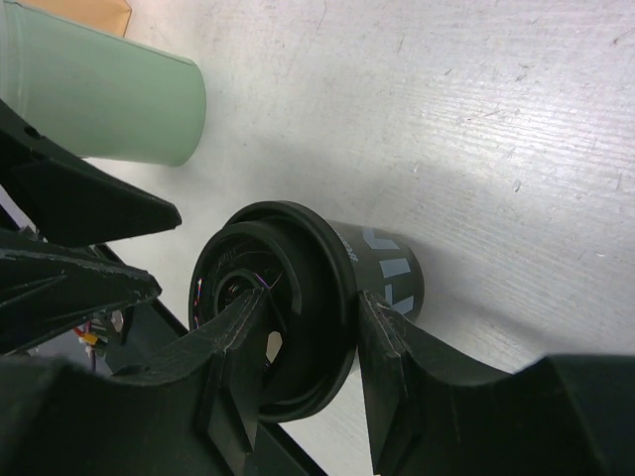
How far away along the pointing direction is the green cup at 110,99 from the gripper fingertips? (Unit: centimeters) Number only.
18.8

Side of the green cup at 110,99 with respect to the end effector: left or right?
left

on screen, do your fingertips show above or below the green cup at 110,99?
below

